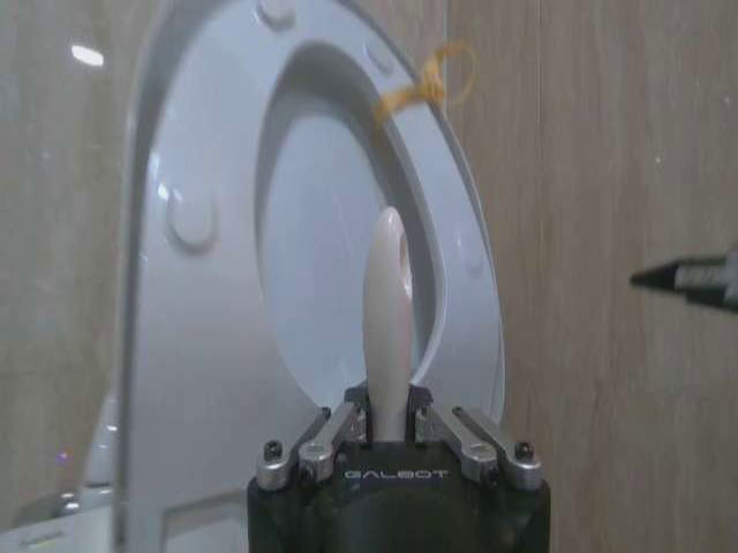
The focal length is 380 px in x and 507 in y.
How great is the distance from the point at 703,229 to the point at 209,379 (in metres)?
0.649

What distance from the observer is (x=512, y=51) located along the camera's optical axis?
0.806 m

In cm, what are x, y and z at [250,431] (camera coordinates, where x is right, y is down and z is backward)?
(-8.3, 7.7, -25.9)

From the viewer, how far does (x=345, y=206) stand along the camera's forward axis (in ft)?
1.439

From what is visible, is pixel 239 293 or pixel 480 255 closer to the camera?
pixel 239 293

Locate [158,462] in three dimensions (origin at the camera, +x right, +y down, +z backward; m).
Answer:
(-0.129, 0.082, -0.228)

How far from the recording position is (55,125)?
488 mm

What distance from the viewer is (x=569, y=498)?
65.7cm

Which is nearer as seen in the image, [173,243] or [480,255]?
[173,243]

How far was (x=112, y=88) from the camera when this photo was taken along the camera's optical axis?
1.738ft

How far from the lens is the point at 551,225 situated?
712 mm

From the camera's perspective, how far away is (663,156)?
0.565 metres

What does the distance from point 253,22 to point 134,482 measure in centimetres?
32.2

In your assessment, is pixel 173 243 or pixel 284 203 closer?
pixel 173 243

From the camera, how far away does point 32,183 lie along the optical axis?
1.537ft

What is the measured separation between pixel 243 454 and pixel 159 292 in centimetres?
9.8

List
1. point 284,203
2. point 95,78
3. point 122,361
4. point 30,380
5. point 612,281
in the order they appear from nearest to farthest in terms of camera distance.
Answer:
point 122,361, point 284,203, point 30,380, point 95,78, point 612,281

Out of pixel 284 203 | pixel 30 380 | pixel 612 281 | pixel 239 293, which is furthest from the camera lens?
pixel 612 281

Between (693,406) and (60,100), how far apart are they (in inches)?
36.32

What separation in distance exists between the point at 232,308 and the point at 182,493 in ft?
0.308

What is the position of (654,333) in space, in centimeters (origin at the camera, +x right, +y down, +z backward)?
(43.5, 5.7, -56.3)

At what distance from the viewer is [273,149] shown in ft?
1.269

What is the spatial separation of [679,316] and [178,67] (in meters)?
0.679
